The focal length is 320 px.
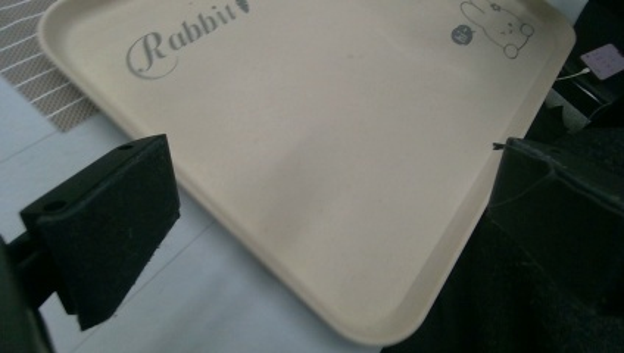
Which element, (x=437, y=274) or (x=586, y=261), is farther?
(x=437, y=274)

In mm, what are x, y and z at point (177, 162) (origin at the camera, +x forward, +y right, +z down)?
(171, -72, -8)

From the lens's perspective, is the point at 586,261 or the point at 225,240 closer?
the point at 586,261

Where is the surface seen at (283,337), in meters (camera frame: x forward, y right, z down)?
(0.152, -0.014, 0.077)

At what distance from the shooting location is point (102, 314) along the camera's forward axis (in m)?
0.064

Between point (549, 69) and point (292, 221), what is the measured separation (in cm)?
28.2

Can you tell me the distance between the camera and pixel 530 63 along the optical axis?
11.40 inches

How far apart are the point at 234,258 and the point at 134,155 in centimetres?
10.0

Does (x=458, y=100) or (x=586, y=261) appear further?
(x=458, y=100)

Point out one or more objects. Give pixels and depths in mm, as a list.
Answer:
- tray (309, 169): 190 mm

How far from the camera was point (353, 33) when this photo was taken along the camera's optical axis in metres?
0.248

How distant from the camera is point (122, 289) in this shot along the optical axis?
6.9cm

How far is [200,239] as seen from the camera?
0.531 ft

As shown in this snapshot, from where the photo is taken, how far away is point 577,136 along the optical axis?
293 mm

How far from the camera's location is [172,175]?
0.280 feet

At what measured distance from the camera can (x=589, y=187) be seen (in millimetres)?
61

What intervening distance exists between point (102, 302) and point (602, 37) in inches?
42.17

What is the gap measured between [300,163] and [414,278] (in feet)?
0.299
